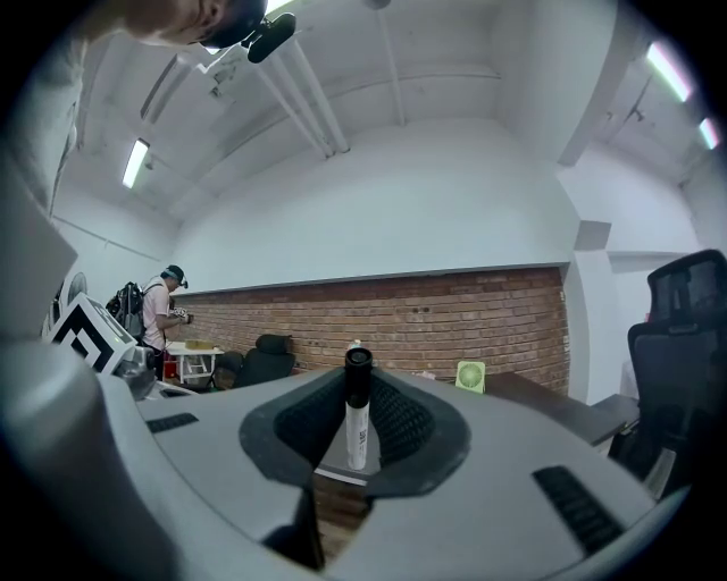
- The surface at (419,321) vs the surface at (284,305), which is nearer the lens?
= surface at (419,321)
- Check if the surface at (356,296) is closer to camera than the surface at (423,367). Reply YES or NO.
= NO
- I need to know: is the surface at (289,305) over 20 inches from the camera? Reply YES or NO.
= YES
